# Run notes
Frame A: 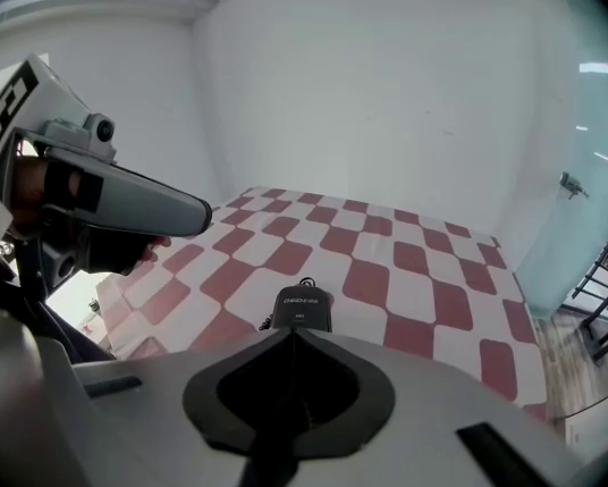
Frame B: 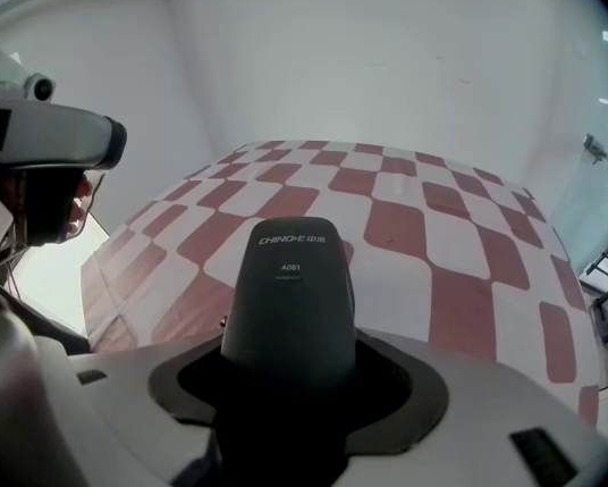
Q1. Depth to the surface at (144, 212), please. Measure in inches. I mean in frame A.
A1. 2.7 inches

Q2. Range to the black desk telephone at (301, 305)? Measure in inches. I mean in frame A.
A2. 6.3 inches

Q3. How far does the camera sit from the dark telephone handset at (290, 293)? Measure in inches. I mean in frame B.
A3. 3.1 inches

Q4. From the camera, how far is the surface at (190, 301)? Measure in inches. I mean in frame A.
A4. 8.8 inches

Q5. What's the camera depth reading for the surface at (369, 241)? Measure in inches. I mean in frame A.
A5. 13.2 inches

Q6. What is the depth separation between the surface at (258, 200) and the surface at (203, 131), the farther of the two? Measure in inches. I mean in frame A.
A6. 24.3 inches

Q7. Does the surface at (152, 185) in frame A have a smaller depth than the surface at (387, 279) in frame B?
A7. Yes

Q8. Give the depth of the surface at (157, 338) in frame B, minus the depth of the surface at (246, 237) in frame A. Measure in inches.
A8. -9.7 inches

